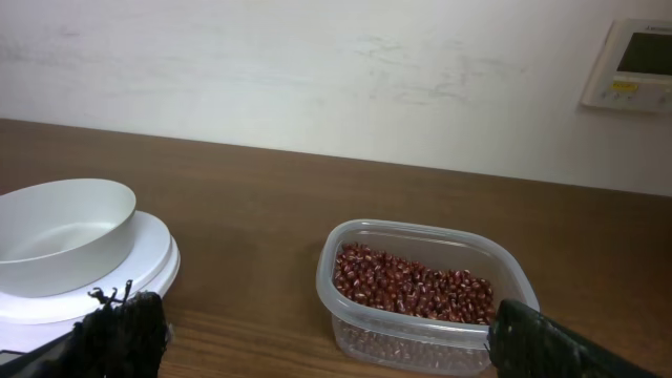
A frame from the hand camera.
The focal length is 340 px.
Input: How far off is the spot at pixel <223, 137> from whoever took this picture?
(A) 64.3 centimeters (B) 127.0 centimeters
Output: (A)
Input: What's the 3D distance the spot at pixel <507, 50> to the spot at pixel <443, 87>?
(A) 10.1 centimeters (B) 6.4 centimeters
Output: (A)
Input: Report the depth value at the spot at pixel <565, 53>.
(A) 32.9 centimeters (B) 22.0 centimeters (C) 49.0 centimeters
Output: (C)
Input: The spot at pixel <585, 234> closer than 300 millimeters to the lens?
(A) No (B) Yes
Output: (A)
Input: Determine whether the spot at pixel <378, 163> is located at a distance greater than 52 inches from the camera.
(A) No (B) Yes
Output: (A)
